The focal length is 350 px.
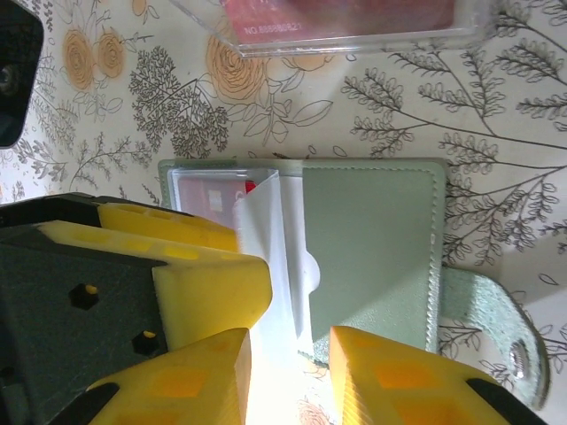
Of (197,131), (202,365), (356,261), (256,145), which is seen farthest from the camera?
(197,131)

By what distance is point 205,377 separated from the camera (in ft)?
0.216

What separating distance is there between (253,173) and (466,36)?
98mm

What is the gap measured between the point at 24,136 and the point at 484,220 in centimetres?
38.2

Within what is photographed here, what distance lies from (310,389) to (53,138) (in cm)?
28.2

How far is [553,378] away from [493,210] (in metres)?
0.064

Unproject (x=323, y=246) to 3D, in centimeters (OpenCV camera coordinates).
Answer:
(1.7, 1.5, 15.5)

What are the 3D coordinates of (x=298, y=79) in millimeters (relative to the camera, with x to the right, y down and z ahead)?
(5, -57, 149)

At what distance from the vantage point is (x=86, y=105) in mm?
249

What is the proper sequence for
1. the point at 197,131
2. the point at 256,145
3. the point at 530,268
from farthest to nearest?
the point at 197,131 > the point at 256,145 > the point at 530,268

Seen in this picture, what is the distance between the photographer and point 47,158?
0.305 m

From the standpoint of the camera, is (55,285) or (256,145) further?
(256,145)

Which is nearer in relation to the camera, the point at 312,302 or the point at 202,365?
the point at 202,365

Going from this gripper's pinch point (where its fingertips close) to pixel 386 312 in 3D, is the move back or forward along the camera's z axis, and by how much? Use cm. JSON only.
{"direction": "forward", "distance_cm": 5.1}

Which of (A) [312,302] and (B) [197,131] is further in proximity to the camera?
(B) [197,131]

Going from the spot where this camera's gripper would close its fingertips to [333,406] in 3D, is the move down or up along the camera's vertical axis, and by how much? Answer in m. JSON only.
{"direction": "down", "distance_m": 0.069}

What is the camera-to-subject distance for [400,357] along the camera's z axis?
7.2cm

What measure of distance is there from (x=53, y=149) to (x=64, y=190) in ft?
0.120

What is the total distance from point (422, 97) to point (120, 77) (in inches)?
7.36

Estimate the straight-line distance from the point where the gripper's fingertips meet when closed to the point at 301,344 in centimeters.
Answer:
9.2

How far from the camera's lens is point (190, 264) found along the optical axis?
87 millimetres

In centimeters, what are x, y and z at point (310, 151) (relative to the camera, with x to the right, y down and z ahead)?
(1.1, -2.7, 15.5)

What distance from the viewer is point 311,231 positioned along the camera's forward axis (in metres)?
0.156

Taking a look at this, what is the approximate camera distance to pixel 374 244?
0.140 metres

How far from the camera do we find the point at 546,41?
3.97 inches

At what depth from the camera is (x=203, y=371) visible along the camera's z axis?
0.224ft

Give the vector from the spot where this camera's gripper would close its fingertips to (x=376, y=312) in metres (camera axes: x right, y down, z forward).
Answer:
(0.037, 0.007, 0.054)
